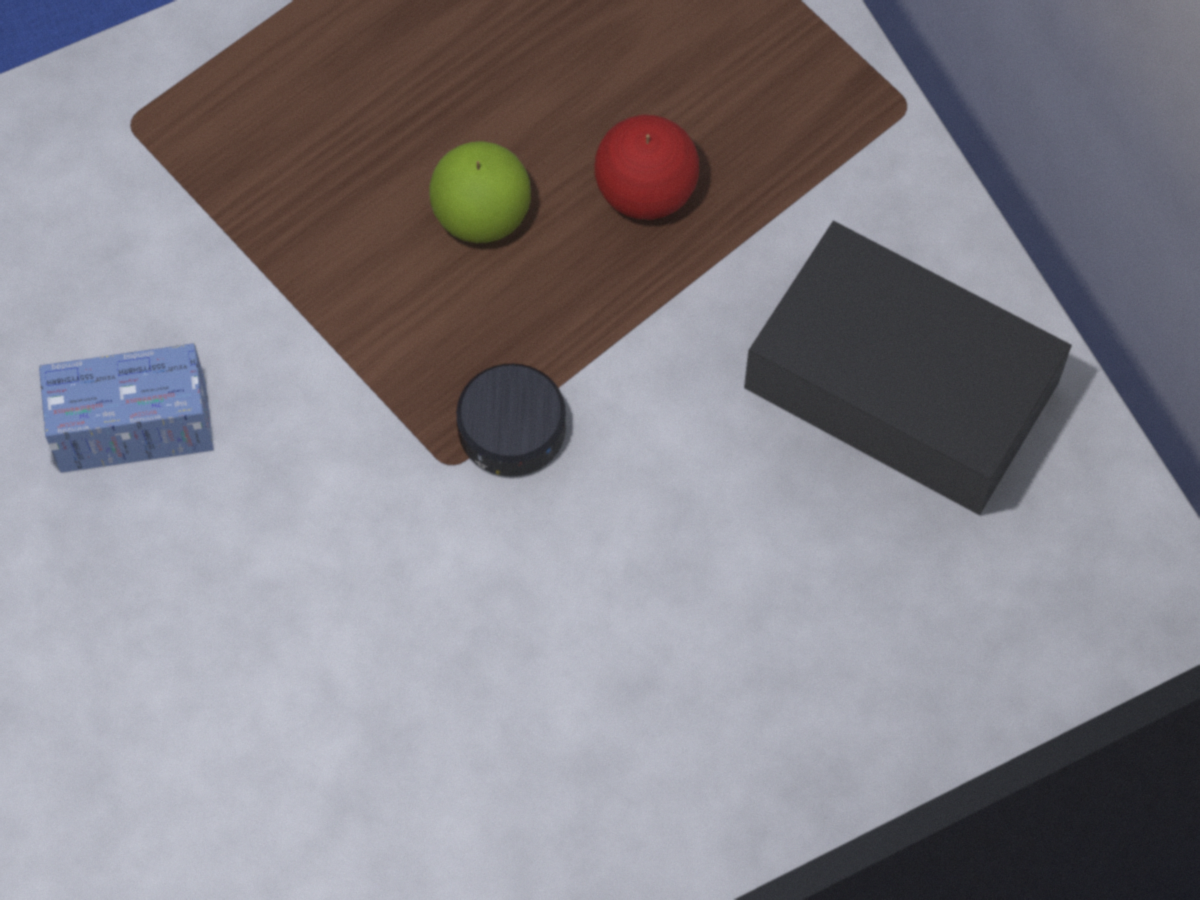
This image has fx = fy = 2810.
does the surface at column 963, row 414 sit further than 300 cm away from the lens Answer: No.
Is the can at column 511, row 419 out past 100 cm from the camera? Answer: Yes.
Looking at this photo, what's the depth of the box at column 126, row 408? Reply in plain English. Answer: That's 213 cm.
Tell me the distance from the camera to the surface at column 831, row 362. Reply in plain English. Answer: The camera is 215 cm from the surface at column 831, row 362.
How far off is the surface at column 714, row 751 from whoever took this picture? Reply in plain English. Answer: 210 cm or so.
